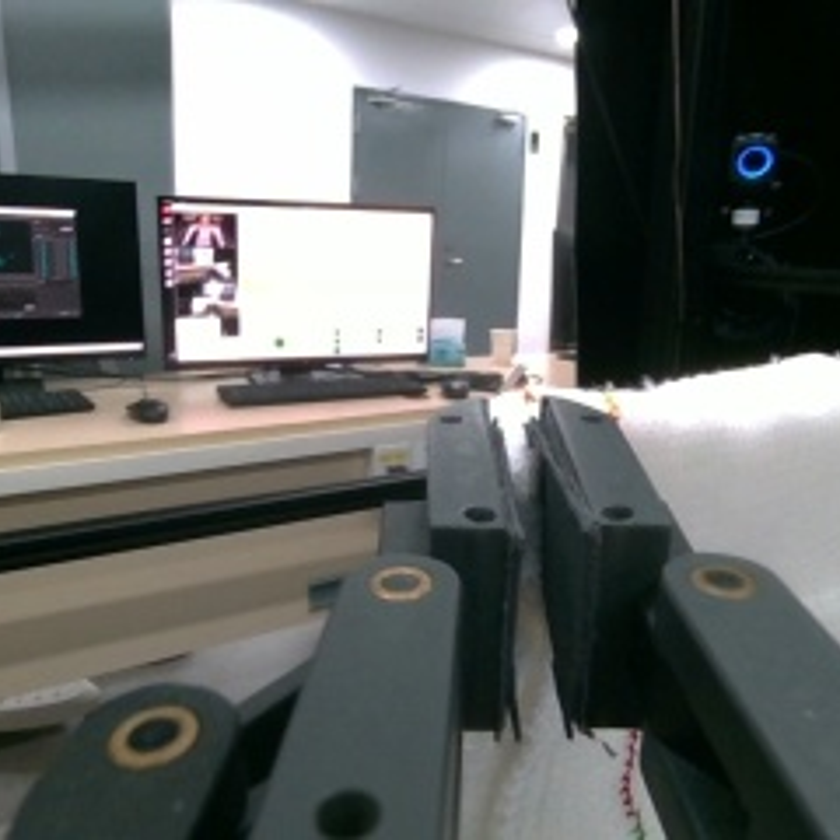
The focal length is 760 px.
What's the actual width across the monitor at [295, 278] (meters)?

0.356 meters

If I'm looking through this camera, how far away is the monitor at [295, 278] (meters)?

1.657 meters

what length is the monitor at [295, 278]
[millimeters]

589 millimeters

